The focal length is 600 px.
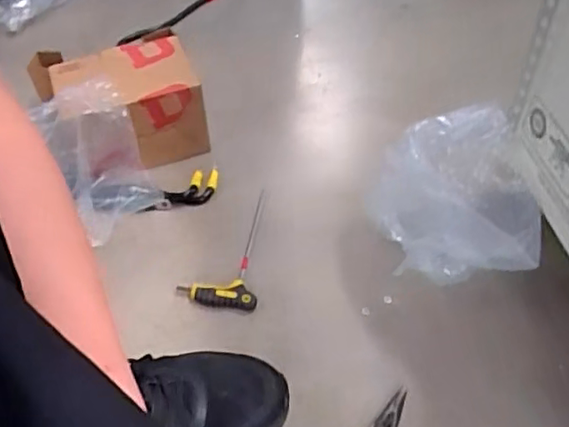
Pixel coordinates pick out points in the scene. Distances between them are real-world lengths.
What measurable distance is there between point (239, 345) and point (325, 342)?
0.294 ft

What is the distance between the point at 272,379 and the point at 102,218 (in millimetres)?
317

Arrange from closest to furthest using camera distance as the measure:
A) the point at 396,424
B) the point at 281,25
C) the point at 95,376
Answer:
the point at 95,376
the point at 396,424
the point at 281,25

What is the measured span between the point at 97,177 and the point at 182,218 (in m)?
0.122

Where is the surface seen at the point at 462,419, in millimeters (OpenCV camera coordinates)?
(165, 191, 564)

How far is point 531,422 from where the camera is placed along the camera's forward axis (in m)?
0.552

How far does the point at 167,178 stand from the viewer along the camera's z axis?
0.794 meters

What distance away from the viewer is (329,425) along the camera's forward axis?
22.20 inches

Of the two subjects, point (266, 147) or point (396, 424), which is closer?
point (396, 424)

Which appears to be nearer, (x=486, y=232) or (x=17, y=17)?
(x=486, y=232)

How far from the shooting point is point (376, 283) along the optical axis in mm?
663

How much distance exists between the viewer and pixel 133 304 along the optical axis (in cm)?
64.5

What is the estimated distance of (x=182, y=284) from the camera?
66.9cm

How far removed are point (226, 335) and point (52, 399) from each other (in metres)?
0.378

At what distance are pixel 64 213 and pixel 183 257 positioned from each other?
328 mm

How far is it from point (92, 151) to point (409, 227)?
37.9cm

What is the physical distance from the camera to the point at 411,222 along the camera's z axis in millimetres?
665

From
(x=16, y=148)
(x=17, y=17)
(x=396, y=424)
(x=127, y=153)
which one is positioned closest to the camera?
(x=16, y=148)

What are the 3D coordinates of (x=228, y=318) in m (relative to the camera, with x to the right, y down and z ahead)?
(-0.061, 0.114, 0.647)

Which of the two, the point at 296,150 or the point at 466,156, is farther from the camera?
the point at 296,150

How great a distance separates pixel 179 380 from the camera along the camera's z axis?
528mm

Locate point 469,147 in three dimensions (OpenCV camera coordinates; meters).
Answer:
(0.198, -0.071, 0.651)

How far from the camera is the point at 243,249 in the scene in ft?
2.304
